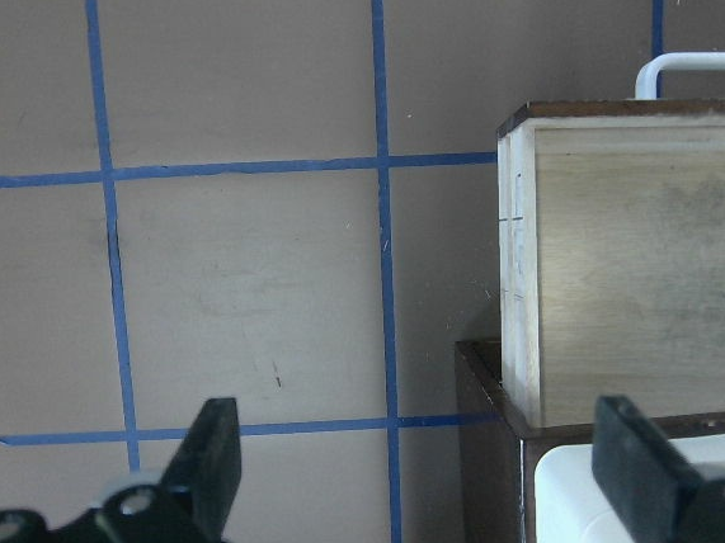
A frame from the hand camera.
So how far away from us is the spot at pixel (315,306) in this picture?
1. 45.0 inches
2. 30.8 inches
3. 21.0 inches
4. 65.9 inches
Answer:
3.
How far does the spot at pixel (123,216) lie from the point of view of this shot?
1. 20.5 inches
2. 78.4 inches
3. 10.5 inches
4. 40.1 inches
Answer:
1.
How far does the camera sit from the spot at pixel (203,273)?
1. 20.8 inches
2. 54.6 inches
3. 88.3 inches
4. 33.7 inches
Answer:
1.
Can you tell how far the spot at pixel (297,306) is from the camera?
1. 5.7 inches
2. 21.0 inches
3. 8.8 inches
4. 13.6 inches
Answer:
2.
The spot at pixel (79,437) is less than 10 inches from camera, true?
1. No
2. Yes
Answer:
1.
Compute the depth of the spot at pixel (266,32) in camera coordinates.
1. 190.6 inches
2. 42.0 inches
3. 19.7 inches
4. 89.4 inches
Answer:
3.
Work out how far the spot at pixel (170,246) is from the camera's viewpoint.
1. 20.7 inches
2. 61.8 inches
3. 35.8 inches
Answer:
1.
